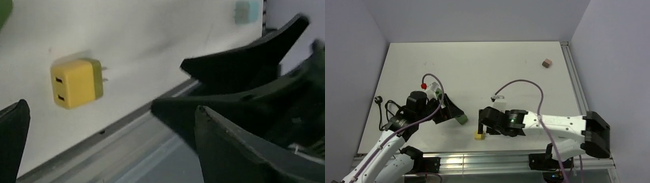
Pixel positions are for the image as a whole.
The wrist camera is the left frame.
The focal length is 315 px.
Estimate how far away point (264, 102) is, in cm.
19.9
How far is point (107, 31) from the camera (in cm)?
34.8
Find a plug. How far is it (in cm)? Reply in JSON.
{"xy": [77, 83], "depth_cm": 29.6}
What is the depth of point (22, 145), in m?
0.144
